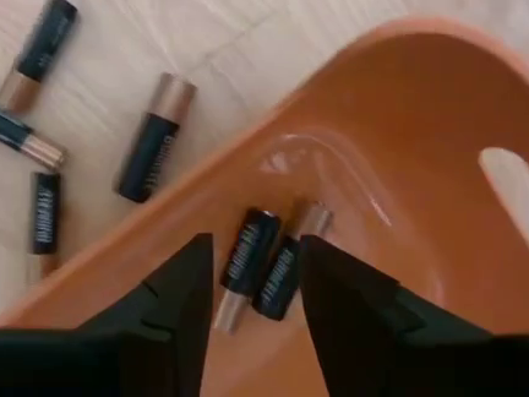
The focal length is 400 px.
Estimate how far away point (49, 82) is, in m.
0.152
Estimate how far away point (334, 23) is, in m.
0.163
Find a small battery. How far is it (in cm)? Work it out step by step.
Position in the image: (256, 238)
Opposite edges: (222, 330), (266, 212)
Apparent span = √((266 - 222)² + (330 - 212)²) = 126 px
True span ≈ 5.1 cm
Distance = focal length · true span / apparent span = 400 · 5.1 / 126 = 16.2 cm
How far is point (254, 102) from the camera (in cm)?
16.2
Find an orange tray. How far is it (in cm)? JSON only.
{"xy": [370, 143], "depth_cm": 15.7}
